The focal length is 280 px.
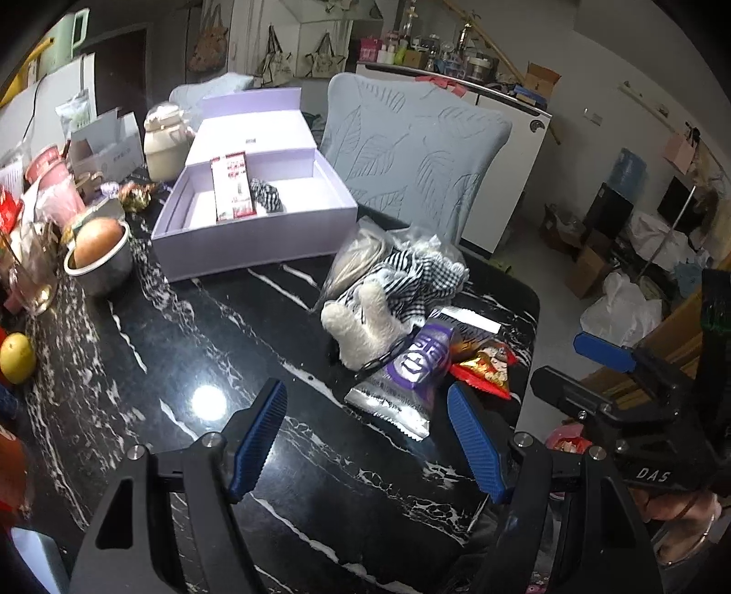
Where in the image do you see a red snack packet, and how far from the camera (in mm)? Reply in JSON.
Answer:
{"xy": [487, 368], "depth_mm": 197}

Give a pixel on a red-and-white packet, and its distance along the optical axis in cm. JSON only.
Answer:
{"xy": [233, 185], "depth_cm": 34.5}

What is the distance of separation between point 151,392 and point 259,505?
126mm

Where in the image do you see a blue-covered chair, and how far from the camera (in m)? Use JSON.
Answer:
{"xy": [411, 156], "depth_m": 0.551}

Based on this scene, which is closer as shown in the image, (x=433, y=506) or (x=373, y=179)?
(x=433, y=506)

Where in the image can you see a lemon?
(17, 357)

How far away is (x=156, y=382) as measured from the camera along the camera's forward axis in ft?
0.591

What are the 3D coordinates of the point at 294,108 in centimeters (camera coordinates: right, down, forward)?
(-15.7, -45.2, 50.2)

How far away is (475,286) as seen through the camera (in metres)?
0.313

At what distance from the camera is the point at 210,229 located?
23.3 centimetres

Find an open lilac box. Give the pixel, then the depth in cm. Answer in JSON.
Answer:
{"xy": [256, 247], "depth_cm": 26.9}

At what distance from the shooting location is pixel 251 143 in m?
0.387

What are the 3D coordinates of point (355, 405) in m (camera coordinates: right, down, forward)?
(-0.007, 0.068, 0.192)

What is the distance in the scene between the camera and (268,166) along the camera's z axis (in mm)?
400

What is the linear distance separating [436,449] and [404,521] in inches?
2.33

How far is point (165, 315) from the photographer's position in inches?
8.85

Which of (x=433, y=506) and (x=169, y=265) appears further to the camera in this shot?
(x=169, y=265)

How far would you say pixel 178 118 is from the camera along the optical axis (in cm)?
34.2

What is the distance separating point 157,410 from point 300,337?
13.9 cm

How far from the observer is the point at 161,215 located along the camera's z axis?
0.775ft

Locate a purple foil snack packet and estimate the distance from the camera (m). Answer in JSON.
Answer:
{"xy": [411, 375], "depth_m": 0.177}

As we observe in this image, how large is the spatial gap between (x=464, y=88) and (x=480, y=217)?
775 mm

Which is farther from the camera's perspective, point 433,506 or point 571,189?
point 571,189
